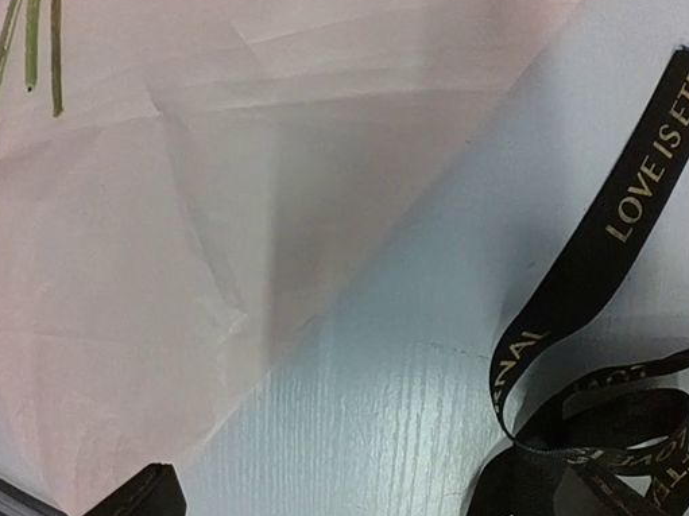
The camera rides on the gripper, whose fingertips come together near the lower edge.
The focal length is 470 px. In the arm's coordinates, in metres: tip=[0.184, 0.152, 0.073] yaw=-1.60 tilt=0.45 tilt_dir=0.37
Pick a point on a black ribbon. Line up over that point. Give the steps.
Black ribbon: pixel (649, 173)
Spot straight below the gripper: (414, 383)
Gap right in the picture ≈ 0.091 m
Gap up in the picture ≈ 0.081 m
Picture right, in the arm's axes = (cos(yaw), sin(yaw)) = (cos(-1.60), sin(-1.60)) = (-0.029, -1.000)
Picture up, in the arm's axes = (-sin(yaw), cos(yaw)) = (1.000, -0.029)
Move = gap right × picture right + gap up × picture up = 0.091 × (-0.029, -1.000) + 0.081 × (1.000, -0.029) = (0.078, -0.093) m
New position = tip + move = (0.184, 0.152) + (0.078, -0.093) = (0.262, 0.059) m
Length of the move = √(0.078² + (-0.093)²) = 0.121 m
Lined up before moving (within 0.02 m)? 0.121 ≥ 0.02, so no
